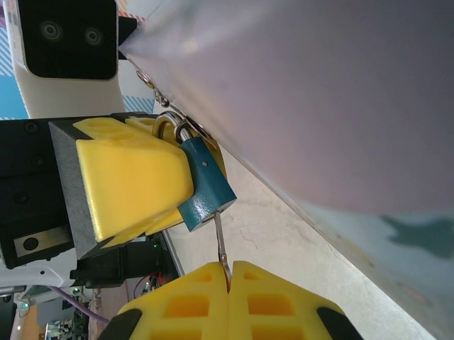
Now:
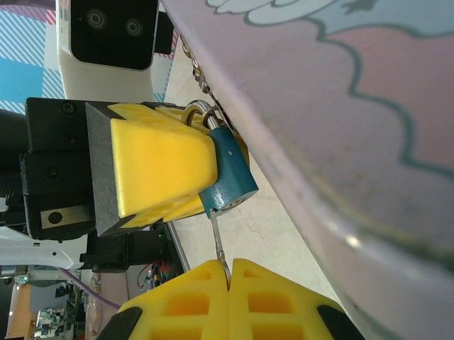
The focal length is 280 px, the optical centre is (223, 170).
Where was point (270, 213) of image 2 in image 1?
[263, 220]
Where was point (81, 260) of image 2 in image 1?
[71, 277]
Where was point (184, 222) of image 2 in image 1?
[178, 230]
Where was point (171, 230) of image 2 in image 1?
[166, 239]
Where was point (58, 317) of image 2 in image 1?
[66, 329]
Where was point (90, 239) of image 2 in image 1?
hidden
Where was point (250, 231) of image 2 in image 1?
[244, 240]
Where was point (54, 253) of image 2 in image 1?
[42, 272]
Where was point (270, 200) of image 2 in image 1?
[262, 206]
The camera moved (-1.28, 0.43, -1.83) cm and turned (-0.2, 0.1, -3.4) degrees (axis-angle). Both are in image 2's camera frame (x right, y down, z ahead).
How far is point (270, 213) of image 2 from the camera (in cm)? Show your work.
In image 1: (263, 220)
Lens distortion: small
Corrected for the turn = (263, 220) rotated by (0.2, -0.1, 3.4) degrees = (259, 221)
Shift in x = 259 - 270 = -11 px
Pixels from centre = 259 - 223 = 36 px
Depth = (focal length × move right - pixels from centre × move ahead) / shift = (280 × (-1.28) - 36 × (-1.83)) / (-11) = (-358.4 - (-65.88)) / (-11) = -292.52 / (-11) = 26.6 cm
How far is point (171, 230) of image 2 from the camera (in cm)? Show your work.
In image 1: (166, 239)
Lens distortion: small
Corrected for the turn = (166, 239) rotated by (0.2, -0.1, 3.4) degrees = (162, 234)
Shift in x = 162 - 171 = -9 px, too small to triangulate
Depth by eye ≈ 50.8 cm
